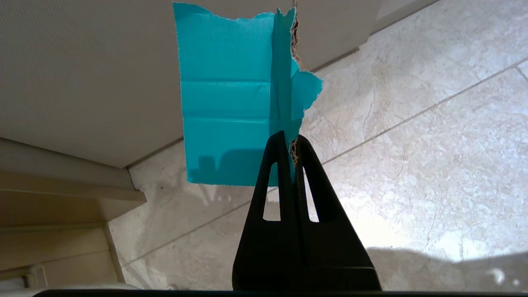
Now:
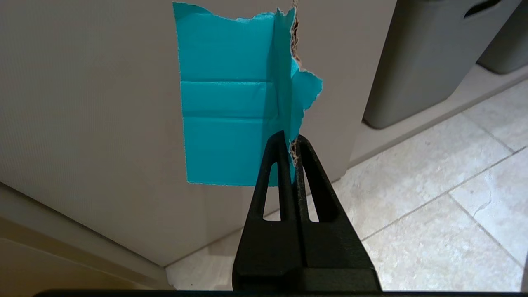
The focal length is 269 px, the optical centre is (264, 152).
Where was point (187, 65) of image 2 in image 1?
moved
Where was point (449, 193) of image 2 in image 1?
[517, 68]
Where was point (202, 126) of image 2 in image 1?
moved
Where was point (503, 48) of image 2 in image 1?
out of view
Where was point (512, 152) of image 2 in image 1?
out of view
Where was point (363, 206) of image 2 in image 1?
[388, 87]
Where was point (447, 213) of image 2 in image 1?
[507, 97]
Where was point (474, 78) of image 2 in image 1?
out of view
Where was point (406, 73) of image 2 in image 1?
out of view
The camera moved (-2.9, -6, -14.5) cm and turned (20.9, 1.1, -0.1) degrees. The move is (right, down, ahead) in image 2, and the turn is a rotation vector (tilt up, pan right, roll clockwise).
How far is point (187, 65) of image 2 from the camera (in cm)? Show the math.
In image 1: it moved, so can't triangulate
Estimated depth ≈ 12.6 cm
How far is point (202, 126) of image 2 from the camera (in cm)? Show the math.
In image 1: it moved, so can't triangulate
Estimated depth ≈ 13.7 cm
